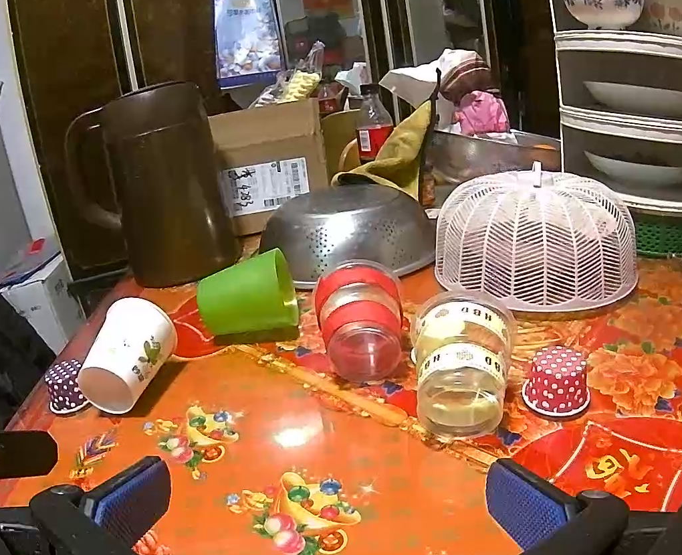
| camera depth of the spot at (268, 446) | 31.5 cm |
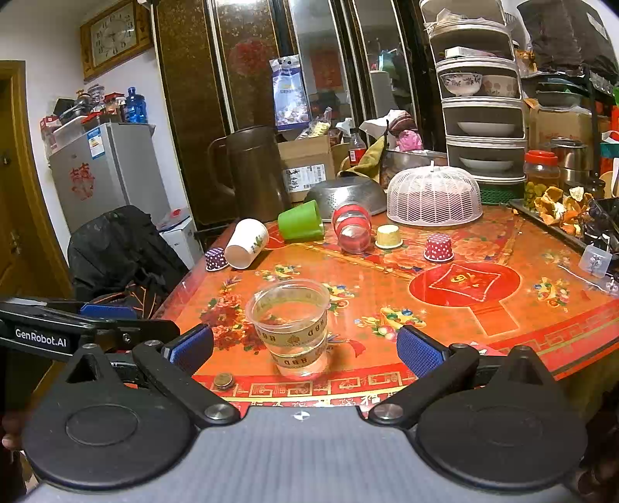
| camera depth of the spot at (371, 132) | 85.6 cm |
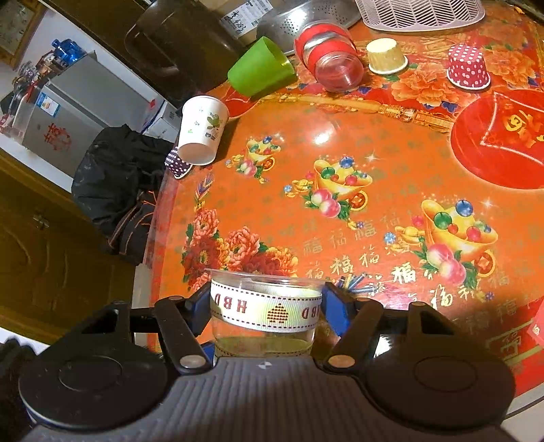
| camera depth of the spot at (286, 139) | 26.7 cm |
